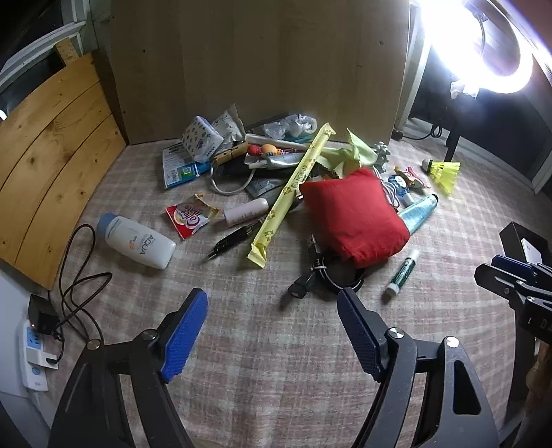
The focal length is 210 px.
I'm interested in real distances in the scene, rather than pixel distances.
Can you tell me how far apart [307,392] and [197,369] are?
0.111m

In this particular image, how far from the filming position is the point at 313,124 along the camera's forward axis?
1.027 ft

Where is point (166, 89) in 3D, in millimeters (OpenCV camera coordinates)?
(-195, -263, 286)

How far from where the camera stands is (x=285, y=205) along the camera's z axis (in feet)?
0.811

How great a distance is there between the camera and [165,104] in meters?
0.309

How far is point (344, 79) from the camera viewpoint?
0.862ft

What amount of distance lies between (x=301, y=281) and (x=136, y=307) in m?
0.193

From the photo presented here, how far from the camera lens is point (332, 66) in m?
0.249

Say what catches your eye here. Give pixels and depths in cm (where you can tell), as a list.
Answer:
- white Aqua bottle (136, 241): 21.9 cm
- long yellow packet (291, 186): 25.5 cm
- green glue stick (403, 272): 21.2 cm
- wooden board (255, 62): 25.5 cm
- ring light (482, 41)
- plank panel (52, 145)

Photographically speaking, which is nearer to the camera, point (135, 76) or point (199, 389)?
point (199, 389)

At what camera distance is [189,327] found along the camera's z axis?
8.6 cm

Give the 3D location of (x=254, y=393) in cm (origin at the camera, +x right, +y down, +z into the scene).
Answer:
(-1.9, 15.3, 16.3)

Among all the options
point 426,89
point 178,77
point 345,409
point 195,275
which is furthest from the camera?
point 426,89

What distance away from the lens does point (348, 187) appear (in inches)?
8.99

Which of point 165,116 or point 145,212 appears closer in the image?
point 145,212

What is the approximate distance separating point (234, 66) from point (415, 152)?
392 millimetres

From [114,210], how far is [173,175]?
120mm

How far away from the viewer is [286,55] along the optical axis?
0.797 feet
